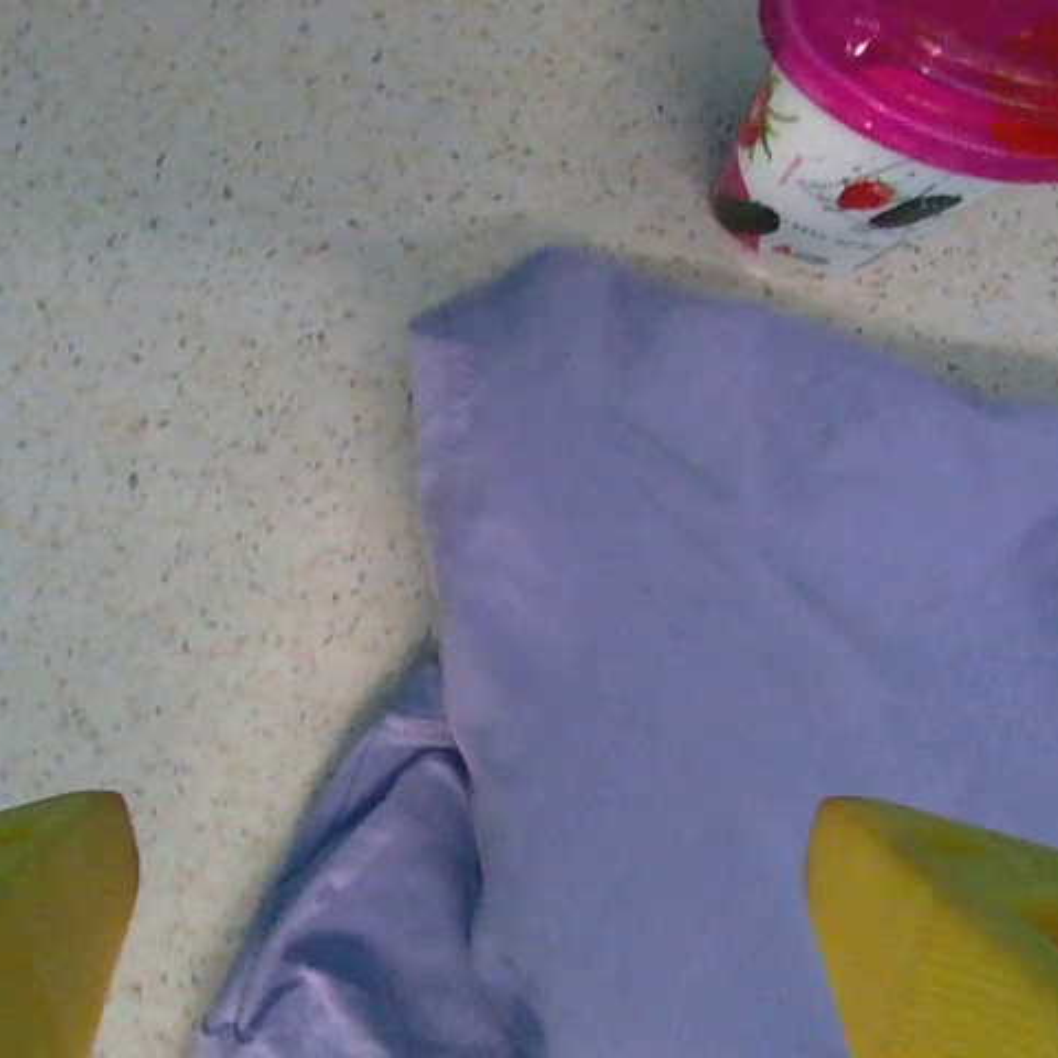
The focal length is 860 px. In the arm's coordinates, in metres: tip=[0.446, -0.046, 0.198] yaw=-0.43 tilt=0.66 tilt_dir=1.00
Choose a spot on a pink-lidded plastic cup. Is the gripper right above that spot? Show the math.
Pink-lidded plastic cup: at (900, 109)
Going straight down, the gripper lands at: (408, 739)
Offset right in the image ≈ 0.113 m
Offset up in the image ≈ 0.154 m
Image right, in the arm's axes = (cos(yaw), sin(yaw)) = (cos(-0.43), sin(-0.43)) = (0.909, -0.417)
Image up, in the arm's axes = (-sin(yaw), cos(yaw)) = (0.417, 0.909)
Move = offset right × image right + offset up × image up = 0.113 × (0.909, -0.417) + 0.154 × (0.417, 0.909) = (0.167, 0.093) m
New position = tip + move = (0.446, -0.046) + (0.167, 0.093) = (0.613, 0.047) m
Distance to move = √(0.167² + 0.093²) = 0.191 m
Lined up (within 0.02 m)? 0.191 ≥ 0.02, so no
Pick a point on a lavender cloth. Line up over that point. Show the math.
Lavender cloth: at (761, 574)
Going straight down, the gripper lands at: (408, 739)
Offset right in the image ≈ 0.118 m
Offset up in the image ≈ 0.054 m
Image right, in the arm's axes = (cos(yaw), sin(yaw)) = (cos(-0.43), sin(-0.43)) = (0.909, -0.417)
Image up, in the arm's axes = (-sin(yaw), cos(yaw)) = (0.417, 0.909)
Move = offset right × image right + offset up × image up = 0.118 × (0.909, -0.417) + 0.054 × (0.417, 0.909) = (0.130, 0.000) m
New position = tip + move = (0.446, -0.046) + (0.130, 0.000) = (0.576, -0.046) m
Distance to move = √(0.130² + 0.000²) = 0.130 m
Lined up before moving (within 0.02 m)? 0.130 ≥ 0.02, so no
